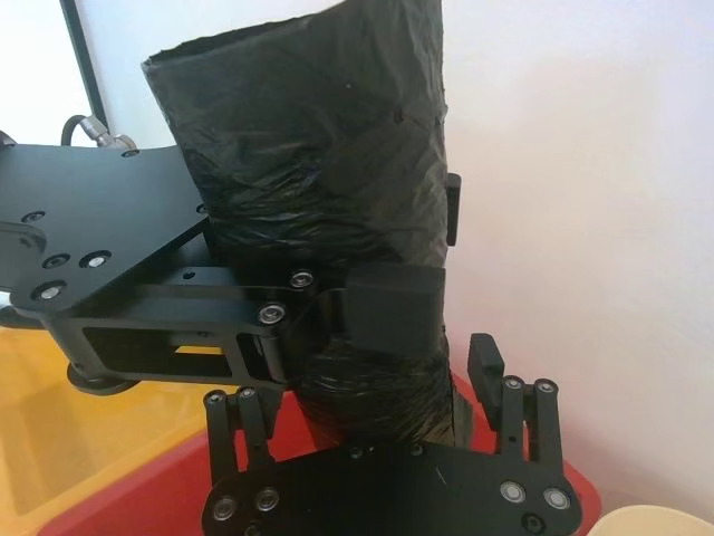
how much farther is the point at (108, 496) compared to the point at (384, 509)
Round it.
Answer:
About 13 centimeters.
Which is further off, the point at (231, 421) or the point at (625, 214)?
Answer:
The point at (625, 214).
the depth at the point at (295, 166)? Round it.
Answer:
About 9 centimeters.
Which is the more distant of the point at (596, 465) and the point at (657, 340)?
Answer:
The point at (596, 465).
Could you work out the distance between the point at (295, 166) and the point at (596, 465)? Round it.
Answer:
About 29 centimeters.
